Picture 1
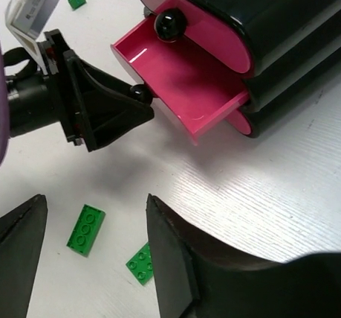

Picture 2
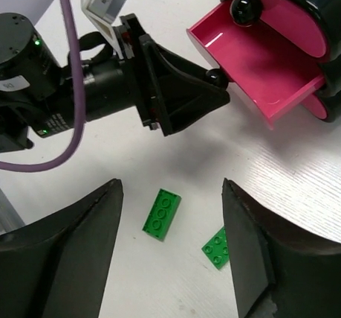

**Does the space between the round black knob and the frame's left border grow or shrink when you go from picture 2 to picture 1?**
shrink

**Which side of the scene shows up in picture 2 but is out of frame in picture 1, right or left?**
left

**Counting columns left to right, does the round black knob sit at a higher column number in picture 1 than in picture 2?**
no

